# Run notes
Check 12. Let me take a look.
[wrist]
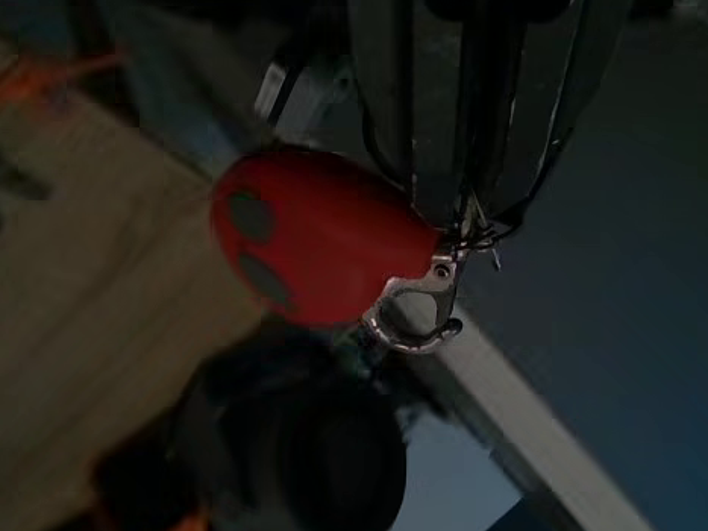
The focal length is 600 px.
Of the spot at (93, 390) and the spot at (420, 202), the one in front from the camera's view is the spot at (420, 202).
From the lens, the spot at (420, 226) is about 9.7 cm away.
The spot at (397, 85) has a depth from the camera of 7.5 cm.
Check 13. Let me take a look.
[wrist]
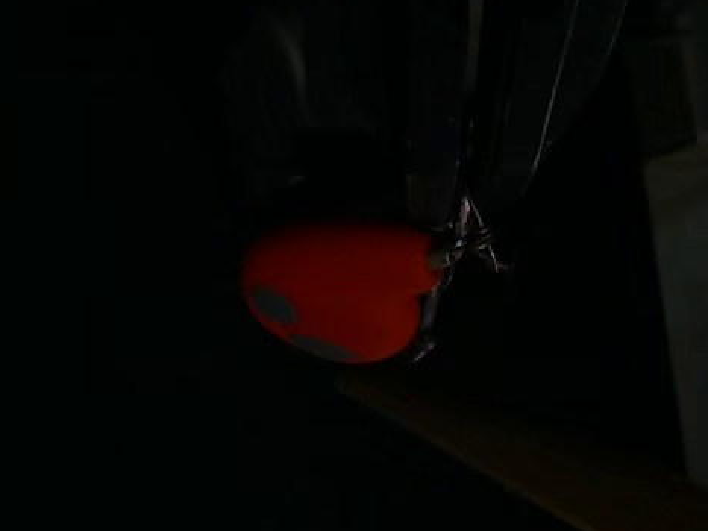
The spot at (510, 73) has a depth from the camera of 7.0 cm.
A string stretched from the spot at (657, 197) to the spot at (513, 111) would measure 80.5 cm.
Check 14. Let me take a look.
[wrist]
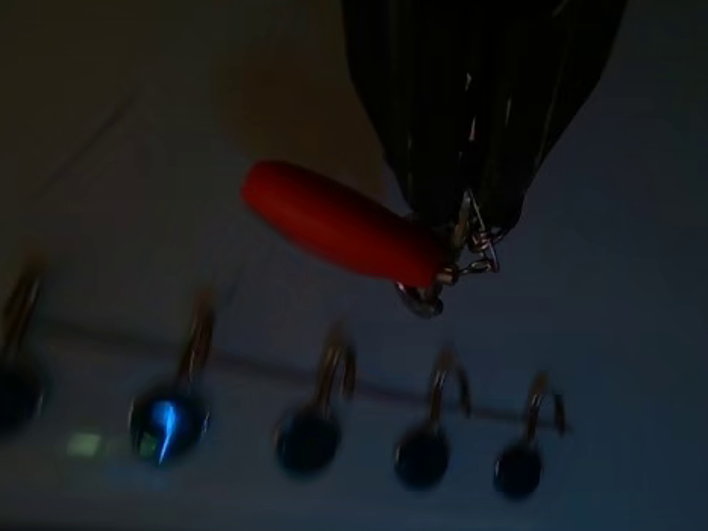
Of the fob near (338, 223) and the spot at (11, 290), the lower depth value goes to the fob near (338, 223).
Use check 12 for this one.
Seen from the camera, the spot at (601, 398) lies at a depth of 43.3 cm.
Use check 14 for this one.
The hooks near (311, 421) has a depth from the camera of 16.8 cm.
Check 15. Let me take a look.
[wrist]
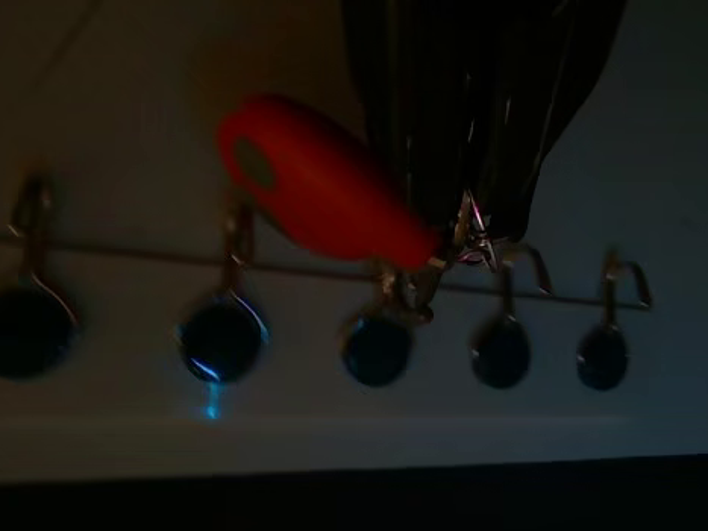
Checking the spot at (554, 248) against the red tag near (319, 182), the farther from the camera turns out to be the spot at (554, 248).
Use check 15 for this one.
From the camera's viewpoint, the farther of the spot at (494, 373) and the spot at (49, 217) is the spot at (494, 373).
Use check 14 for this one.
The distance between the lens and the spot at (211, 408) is 16.2 cm.
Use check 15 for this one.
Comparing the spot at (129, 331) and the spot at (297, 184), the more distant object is the spot at (129, 331).
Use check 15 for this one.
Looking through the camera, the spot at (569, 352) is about 17.3 cm away.
